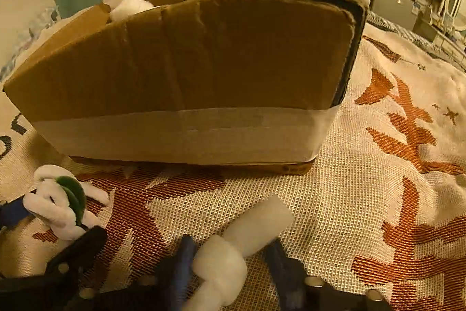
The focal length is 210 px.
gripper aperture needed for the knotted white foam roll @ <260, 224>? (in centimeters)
2.1 centimeters
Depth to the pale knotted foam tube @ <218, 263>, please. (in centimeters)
9.6 centimeters
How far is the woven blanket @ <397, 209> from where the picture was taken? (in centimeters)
11.5 centimeters
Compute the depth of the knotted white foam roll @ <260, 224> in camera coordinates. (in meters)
0.107 meters
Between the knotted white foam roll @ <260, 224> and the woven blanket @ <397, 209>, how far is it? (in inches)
4.1 inches
